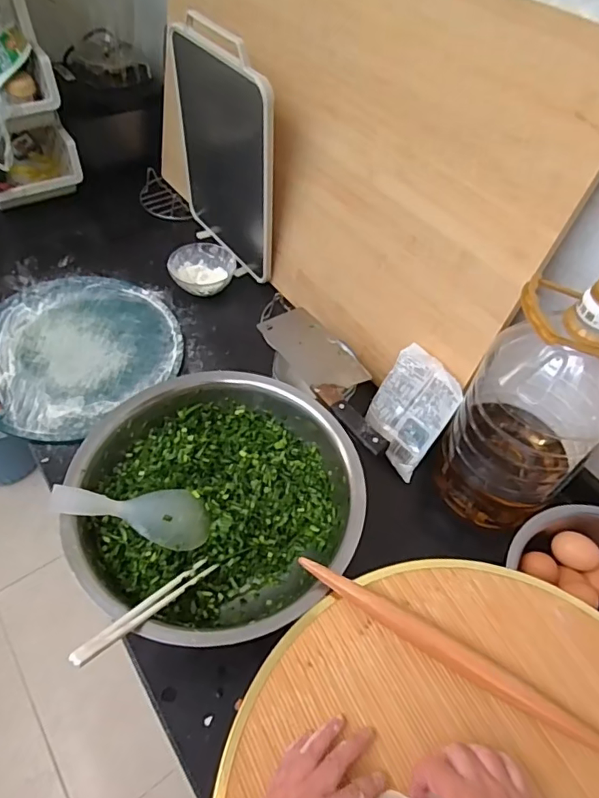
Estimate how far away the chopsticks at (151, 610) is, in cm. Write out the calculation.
Endpoints: (73, 666), (216, 563)
Real size ≈ 18.0 cm
Size in pixels = √((216 − 73)² + (666 − 563)²) = 176 px
Focal length ≈ 510 px
Distance from the camera = focal length × real size / size in pixels = 510 × 18.0 / 176 = 52.2 cm
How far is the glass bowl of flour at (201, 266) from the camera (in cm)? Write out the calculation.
Endpoints: (166, 268), (237, 268)
Real size ≈ 13.1 cm
Size in pixels = 237 − 166 = 71 px
Distance from the camera = focal length × real size / size in pixels = 510 × 13.1 / 71 = 94.1 cm
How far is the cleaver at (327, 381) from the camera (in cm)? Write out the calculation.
Endpoints: (267, 342), (388, 442)
Real size ≈ 22.7 cm
Size in pixels = √((388 − 267)² + (442 − 342)²) = 157 px
Distance from the camera = focal length × real size / size in pixels = 510 × 22.7 / 157 = 73.7 cm
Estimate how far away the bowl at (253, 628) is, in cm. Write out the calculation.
Endpoints: (59, 516), (365, 516)
Real size ≈ 38.0 cm
Size in pixels = 365 − 59 = 306 px
Distance from the camera = focal length × real size / size in pixels = 510 × 38.0 / 306 = 63.3 cm
